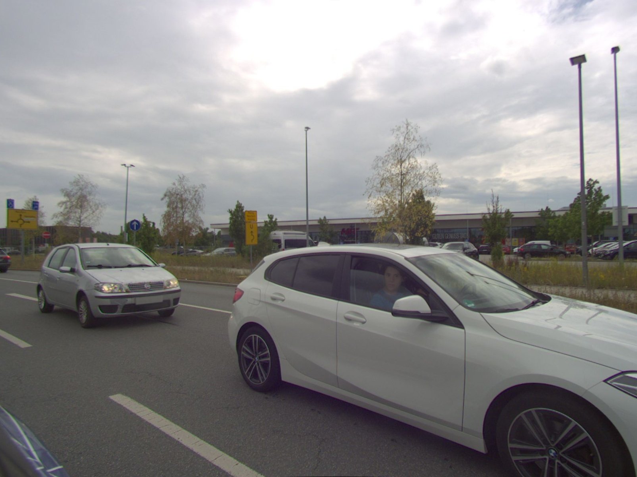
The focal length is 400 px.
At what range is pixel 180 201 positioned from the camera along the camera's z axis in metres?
28.6

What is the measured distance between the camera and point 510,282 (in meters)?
3.65

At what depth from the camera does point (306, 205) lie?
3088cm

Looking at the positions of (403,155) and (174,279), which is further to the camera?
(403,155)

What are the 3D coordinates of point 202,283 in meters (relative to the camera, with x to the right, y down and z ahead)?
(-4.48, 1.71, 15.69)

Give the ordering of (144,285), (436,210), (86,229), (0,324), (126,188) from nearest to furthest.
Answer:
(144,285) < (0,324) < (436,210) < (86,229) < (126,188)

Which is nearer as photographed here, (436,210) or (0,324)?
(0,324)

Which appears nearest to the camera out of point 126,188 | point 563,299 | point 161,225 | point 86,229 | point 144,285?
point 563,299

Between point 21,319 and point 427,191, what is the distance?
587 inches

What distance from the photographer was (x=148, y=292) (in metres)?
7.08

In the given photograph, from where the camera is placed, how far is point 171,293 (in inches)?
297

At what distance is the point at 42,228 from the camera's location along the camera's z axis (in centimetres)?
3750

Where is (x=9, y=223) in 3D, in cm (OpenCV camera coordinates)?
(-2165, -99, 2897)

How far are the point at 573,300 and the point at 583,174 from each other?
11.6 m

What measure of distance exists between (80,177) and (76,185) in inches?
32.9

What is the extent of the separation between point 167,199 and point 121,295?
81.9 ft

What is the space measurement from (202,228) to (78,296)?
23.3 metres

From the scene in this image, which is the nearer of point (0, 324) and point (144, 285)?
point (144, 285)

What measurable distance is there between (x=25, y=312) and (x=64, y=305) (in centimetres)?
208

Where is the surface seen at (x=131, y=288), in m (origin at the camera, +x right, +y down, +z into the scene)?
(-3.23, 0.85, 7.04)

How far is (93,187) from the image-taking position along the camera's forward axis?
39923mm

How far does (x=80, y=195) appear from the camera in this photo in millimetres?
38806

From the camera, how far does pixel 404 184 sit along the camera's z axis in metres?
19.3
